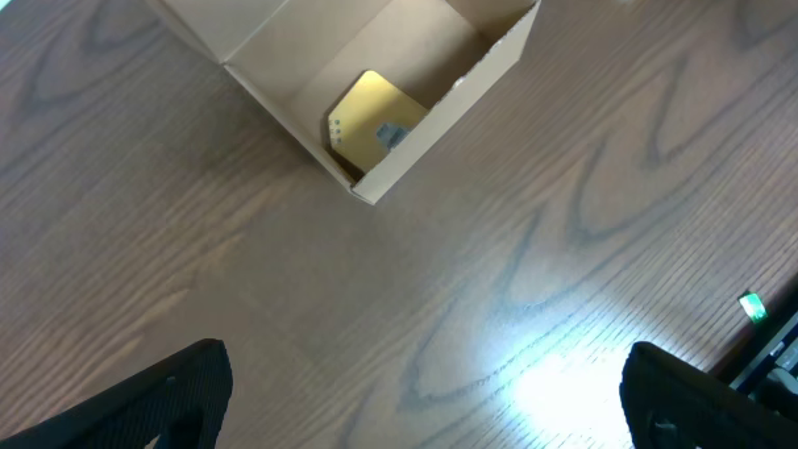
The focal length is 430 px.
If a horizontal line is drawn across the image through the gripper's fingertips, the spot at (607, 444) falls below it.
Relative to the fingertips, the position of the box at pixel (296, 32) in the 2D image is higher.
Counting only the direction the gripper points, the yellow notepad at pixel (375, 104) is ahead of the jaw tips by 32.0 centimeters.
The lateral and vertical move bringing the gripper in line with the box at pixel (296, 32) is 10.0 centimeters to the left and 5.2 centimeters up.
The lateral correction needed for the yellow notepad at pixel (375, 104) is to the left.
